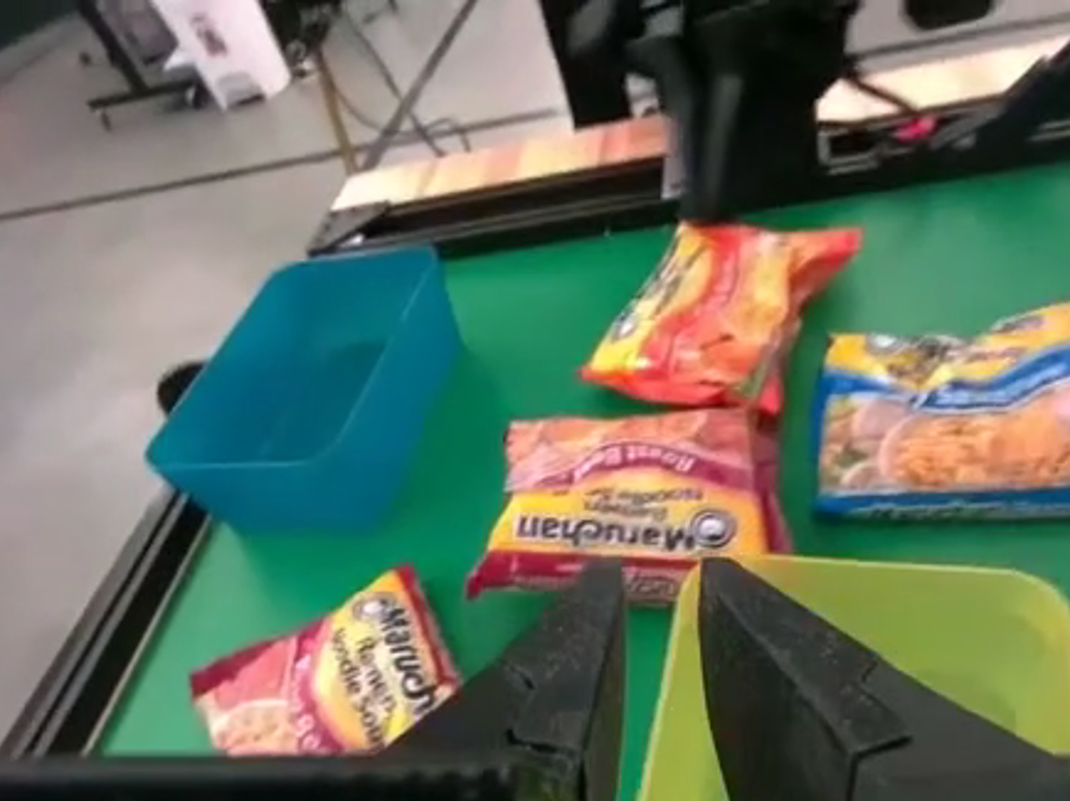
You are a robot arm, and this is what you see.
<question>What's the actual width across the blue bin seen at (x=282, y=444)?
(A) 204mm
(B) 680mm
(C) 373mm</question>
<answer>(A) 204mm</answer>
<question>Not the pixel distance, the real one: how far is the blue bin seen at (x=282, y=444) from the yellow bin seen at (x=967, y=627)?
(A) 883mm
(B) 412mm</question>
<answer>(B) 412mm</answer>
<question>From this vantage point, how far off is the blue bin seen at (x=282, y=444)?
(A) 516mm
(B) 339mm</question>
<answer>(A) 516mm</answer>
